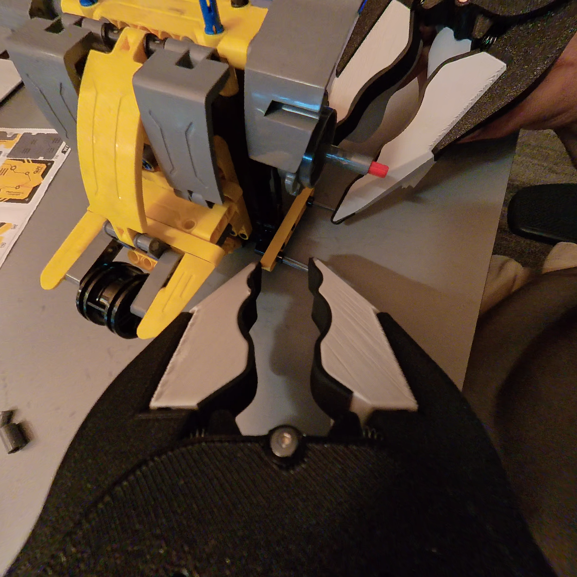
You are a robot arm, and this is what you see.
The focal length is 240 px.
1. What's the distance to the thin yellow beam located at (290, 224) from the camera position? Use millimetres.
About 157 mm
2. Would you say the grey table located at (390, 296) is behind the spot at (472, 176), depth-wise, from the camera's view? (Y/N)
N
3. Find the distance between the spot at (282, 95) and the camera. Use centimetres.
About 7 cm
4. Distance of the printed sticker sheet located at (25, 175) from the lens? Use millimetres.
About 230 mm
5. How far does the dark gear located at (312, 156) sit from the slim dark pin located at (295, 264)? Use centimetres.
About 9 cm
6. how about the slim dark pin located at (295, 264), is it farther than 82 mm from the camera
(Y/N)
Y
